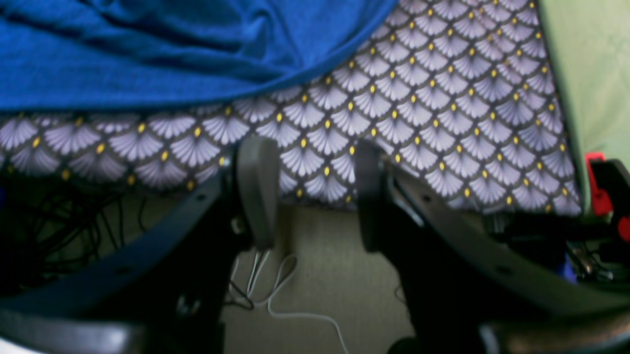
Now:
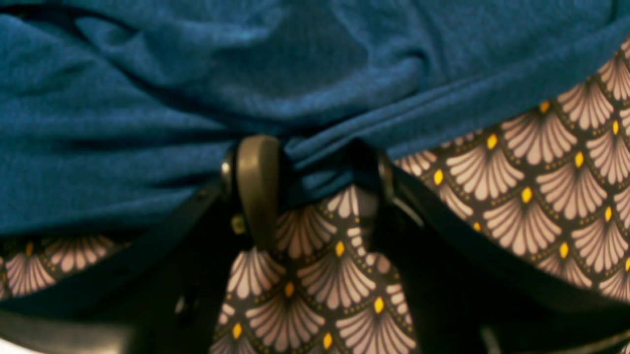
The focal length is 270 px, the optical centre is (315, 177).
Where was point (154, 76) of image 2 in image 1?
[122, 17]
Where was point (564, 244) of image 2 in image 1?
[351, 105]
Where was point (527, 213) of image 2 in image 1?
[330, 90]
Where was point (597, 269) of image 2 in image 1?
[371, 117]
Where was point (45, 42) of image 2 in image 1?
out of view
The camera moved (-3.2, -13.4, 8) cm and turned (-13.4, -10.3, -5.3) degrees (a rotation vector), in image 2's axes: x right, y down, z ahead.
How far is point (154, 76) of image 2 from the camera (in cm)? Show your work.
Match in image 1: (122, 17)
Lens distortion: small
With the camera's turn undone = (122, 17) rotated by (13.4, 10.3, 5.3) degrees = (179, -76)
Disparity in y = -76 - 76 = -152 px
Pixels from centre = -76 - 177 = -253 px
Depth = (focal length × move down - pixels from centre × move ahead) / disparity = (270 × (-13.4) - (-253) × 8) / (-152) = (-3618 - (-2024)) / (-152) = -1594 / (-152) = 10.5 cm
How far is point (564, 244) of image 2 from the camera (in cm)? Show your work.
Match in image 1: (351, 105)
Lens distortion: small
With the camera's turn undone = (351, 105) rotated by (13.4, 10.3, 5.3) degrees = (419, 33)
Disparity in y = 33 - 244 = -211 px
Pixels from centre = 33 - 177 = -144 px
Depth = (focal length × move down - pixels from centre × move ahead) / disparity = (270 × (-13.4) - (-144) × 8) / (-211) = (-3618 - (-1152)) / (-211) = -2466 / (-211) = 11.7 cm
